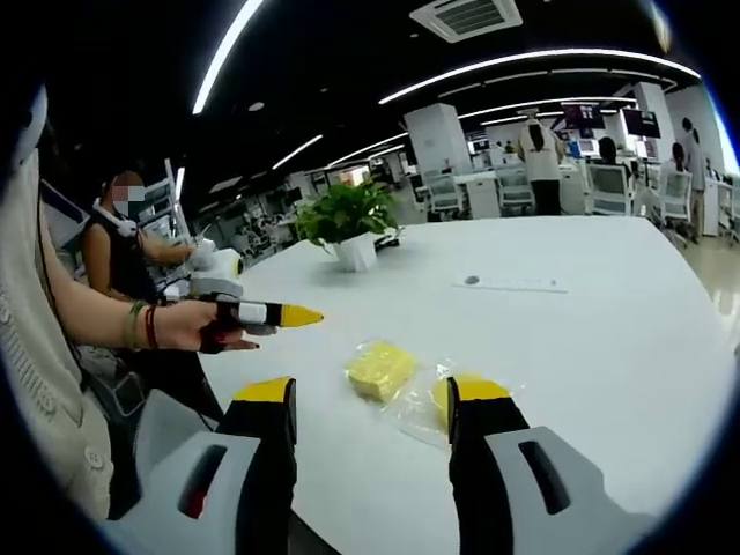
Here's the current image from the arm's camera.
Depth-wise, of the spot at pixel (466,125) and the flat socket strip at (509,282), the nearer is the flat socket strip at (509,282).
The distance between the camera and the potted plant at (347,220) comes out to 794 millimeters.
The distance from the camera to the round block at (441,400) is 270 millimeters.
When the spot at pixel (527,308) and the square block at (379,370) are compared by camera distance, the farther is the spot at pixel (527,308).
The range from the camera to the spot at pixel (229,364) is 545 millimeters.
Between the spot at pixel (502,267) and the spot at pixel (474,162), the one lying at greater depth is the spot at pixel (474,162).
